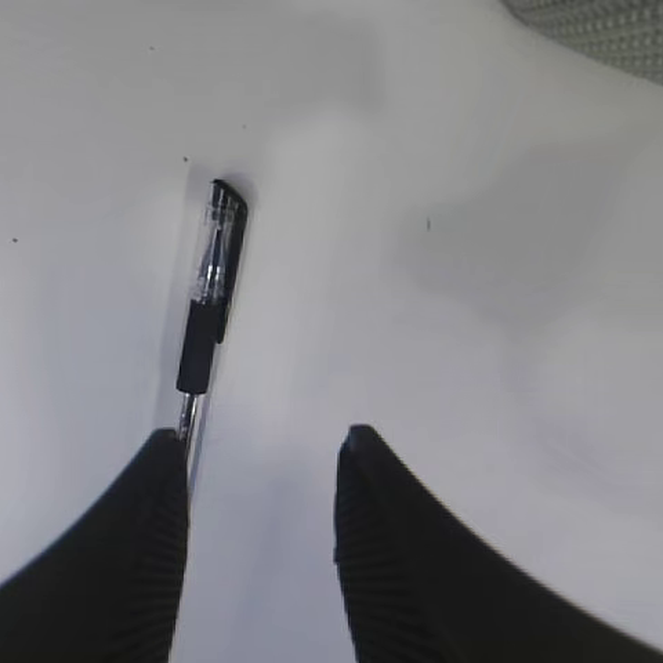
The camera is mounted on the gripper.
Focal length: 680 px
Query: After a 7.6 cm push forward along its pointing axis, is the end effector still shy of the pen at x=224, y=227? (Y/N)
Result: Y
